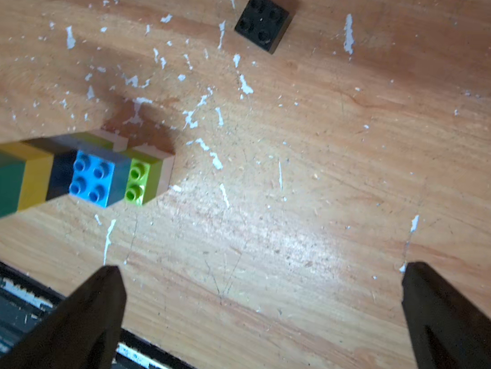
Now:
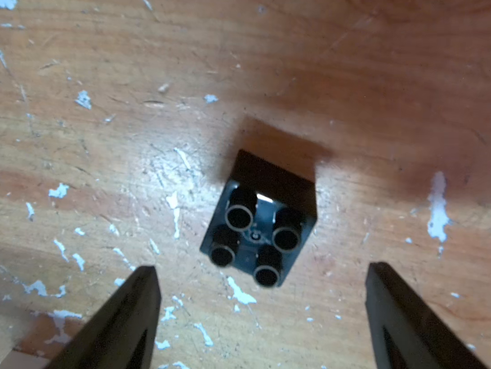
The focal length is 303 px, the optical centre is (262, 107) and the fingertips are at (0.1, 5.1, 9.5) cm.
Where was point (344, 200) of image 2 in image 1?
[304, 27]
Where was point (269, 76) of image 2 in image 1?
out of view
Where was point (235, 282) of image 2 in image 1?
[243, 78]
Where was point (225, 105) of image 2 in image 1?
out of view
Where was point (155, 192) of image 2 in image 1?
[214, 20]
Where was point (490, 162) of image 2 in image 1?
[371, 10]
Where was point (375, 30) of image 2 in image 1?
out of view
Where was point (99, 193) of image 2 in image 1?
[186, 20]
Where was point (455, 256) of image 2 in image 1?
[357, 63]
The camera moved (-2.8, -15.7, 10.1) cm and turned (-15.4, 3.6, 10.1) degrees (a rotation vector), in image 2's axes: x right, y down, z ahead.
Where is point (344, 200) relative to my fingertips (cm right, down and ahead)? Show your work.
In image 1: (304, 27)
Lens distortion: small
Corrected for the turn = (304, 27) rotated by (15.4, -3.6, -10.1) degrees = (265, -74)
Parallax in y = -74 - 200 = -274 px
Pixels from centre = -74 - 107 = -181 px
Depth = (focal length * move down - pixels from centre * move ahead) / parallax = (303 * (-15.7) - (-181) * 10.1) / (-274) = (-4757.1 - (-1828.1)) / (-274) = -2929 / (-274) = 10.7 cm
Right of the camera ≈ 2.9 cm
Down from the camera ≈ 3.1 cm
From the fingertips = (right, down, depth) - fingertips = (2.9, 3.1, 10.7) - (0.1, 5.1, 9.5) = (2.8, -2.0, 1.2) cm
Between the fingers? no
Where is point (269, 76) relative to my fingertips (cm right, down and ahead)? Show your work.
In image 1: out of view, so can't triangulate
Estimated depth ≈ 10.6 cm
Right of the camera = (x - centre x) * depth / focal length = (269 - 262) * 10.6 / 303 = 0.2 cm
Down from the camera = (y - centre y) * depth / focal length = (76 - 107) * 10.6 / 303 = -1.1 cm
From the fingertips = (right, down, depth) - fingertips = (0.2, -1.1, 10.6) - (0.1, 5.1, 9.5) = (0.1, -6.2, 1.1) cm
Between the fingers? no
